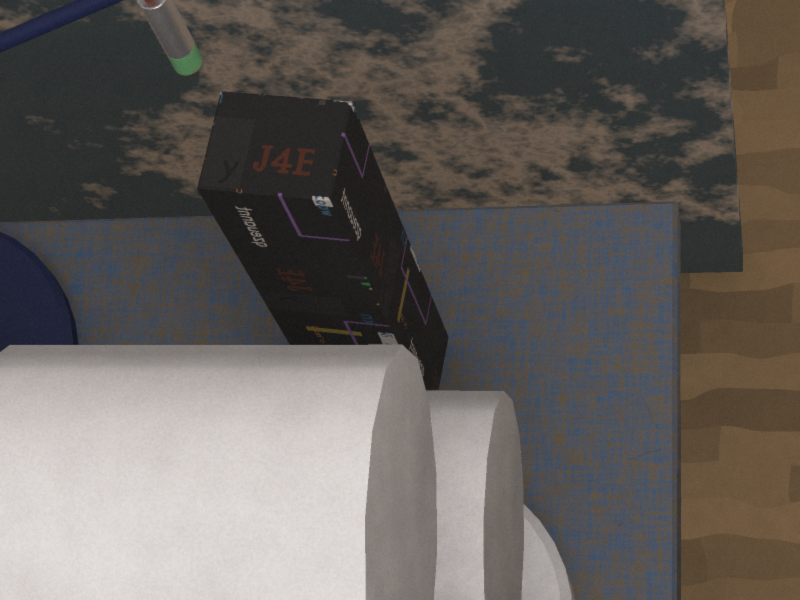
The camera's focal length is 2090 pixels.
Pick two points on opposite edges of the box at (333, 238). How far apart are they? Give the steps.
True span ≈ 6.0 cm
Endpoints: (248, 274), (397, 213)
Span in pixels = √((397 - 248)² + (274 - 213)²) = 161 px
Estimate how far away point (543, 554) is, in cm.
79.7
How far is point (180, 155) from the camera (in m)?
1.508
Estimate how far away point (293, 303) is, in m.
0.772
